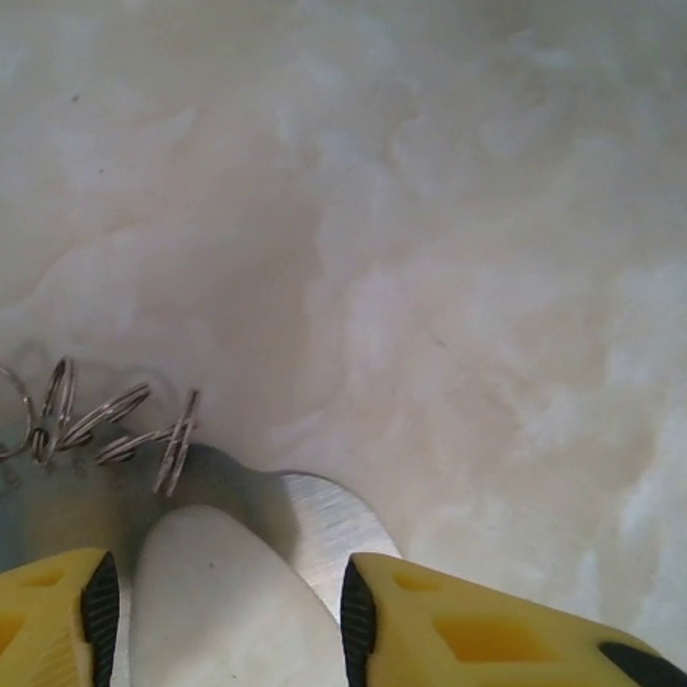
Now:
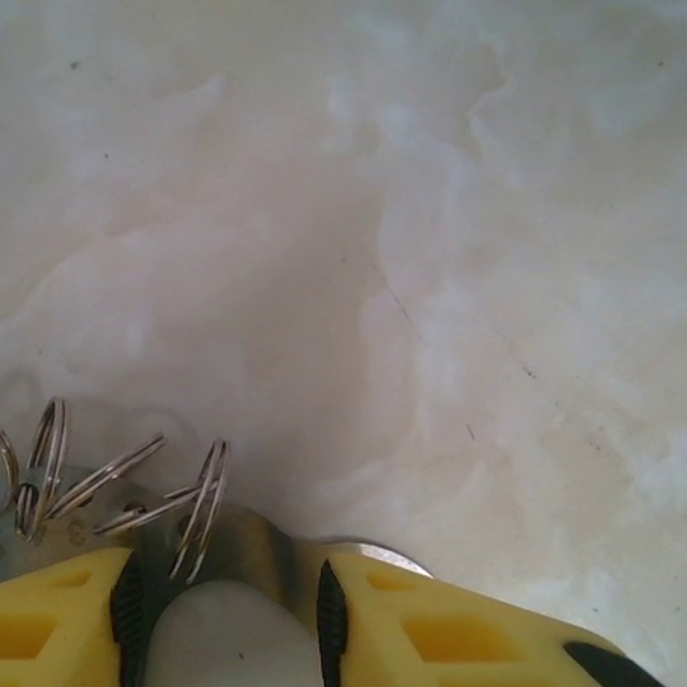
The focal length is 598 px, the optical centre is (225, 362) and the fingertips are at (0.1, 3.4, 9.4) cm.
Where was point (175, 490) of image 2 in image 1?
[156, 433]
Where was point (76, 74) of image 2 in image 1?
[76, 106]
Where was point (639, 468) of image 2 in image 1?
[526, 417]
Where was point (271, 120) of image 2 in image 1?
[233, 143]
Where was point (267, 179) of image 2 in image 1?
[229, 190]
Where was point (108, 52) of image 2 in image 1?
[102, 88]
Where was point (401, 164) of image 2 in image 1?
[336, 177]
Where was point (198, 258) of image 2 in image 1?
[175, 252]
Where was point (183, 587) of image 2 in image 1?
[164, 510]
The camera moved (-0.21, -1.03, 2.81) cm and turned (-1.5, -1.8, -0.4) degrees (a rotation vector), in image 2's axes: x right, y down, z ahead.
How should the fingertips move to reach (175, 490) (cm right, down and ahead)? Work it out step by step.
Same point in image 1: (156, 433)
Lens distortion: small
Without the rotation = (156, 433) rotated by (1.5, 1.8, 0.4) degrees = (175, 417)
Shift in y = 417 − 490 = -73 px
Pixels from centre = 417 − 362 = 55 px
Depth = (focal length × move down − pixels from centre × move ahead) ÷ shift = (598 × (-1.03) − 55 × 2.81) ÷ (-73) = (-615.94 − 154.55) ÷ (-73) = -770.49 ÷ (-73) = 10.6 cm
Right of the camera = (x − centre x) × depth ÷ focal length = (175 − 225) × 10.6 ÷ 598 = -0.9 cm
Down from the camera = (y − centre y) × depth ÷ focal length = (490 − 362) × 10.6 ÷ 598 = 2.3 cm
Offset = (right, down, depth) − fingertips = (-0.9, 2.3, 10.6) − (0.1, 3.4, 9.4) = (-1.0, -1.1, 1.2) cm
Between the fingers? no
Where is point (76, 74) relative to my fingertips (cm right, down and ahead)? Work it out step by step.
Same point in image 1: (76, 106)
Lens distortion: small
Without the rotation = (76, 106) rotated by (1.5, 1.8, 0.4) degrees = (96, 88)
Shift in x = 96 − 76 = 20 px
Pixels from centre = 96 − 225 = -129 px
Depth = (focal length × move right − pixels from centre × move ahead) ÷ shift = (598 × (-0.21) − (-129) × 2.81) ÷ 20 = (-125.58 − (-362.49)) ÷ 20 = 236.91 ÷ 20 = 11.8 cm
Right of the camera = (x − centre x) × depth ÷ focal length = (76 − 225) × 11.8 ÷ 598 = -2.9 cm
Down from the camera = (y − centre y) × depth ÷ focal length = (74 − 362) × 11.8 ÷ 598 = -5.7 cm
Offset = (right, down, depth) − fingertips = (-2.9, -5.7, 11.8) − (0.1, 3.4, 9.4) = (-3.0, -9.1, 2.4) cm
Between the fingers? no
